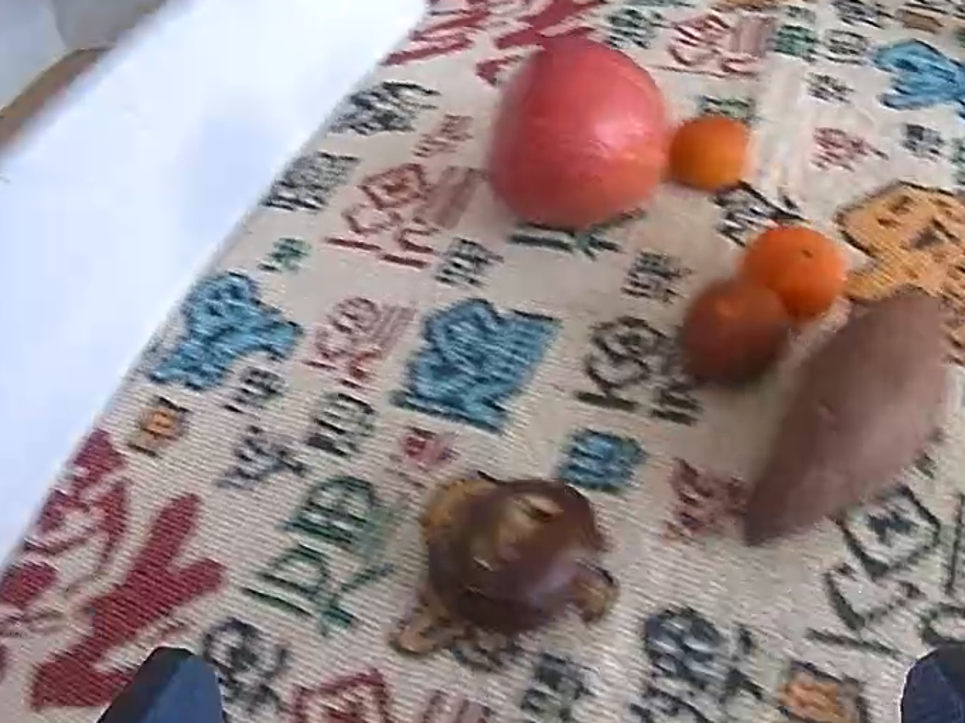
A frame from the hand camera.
Which sideways nudge to the sweet potato at (855, 413) is the risky one with the big red fruit at (579, 133) nearby, left or right from the camera's view?
left

If the sweet potato at (855, 413) were pushed sideways toward the image's middle, would it go left or right?
left

Suppose the lens faces south horizontally: is the white box at (19, 228) more to the east or west of the image centre?
east

With the camera turned upside down around its lens axis, which side of the small orange at (709, 149) would the dark brown fruit at (514, 549) be on, right or left?
right

If the dark brown fruit at (514, 549) is struck on the side facing toward the small orange at (709, 149), which way does it get knocked from the camera's view, right or left?
left

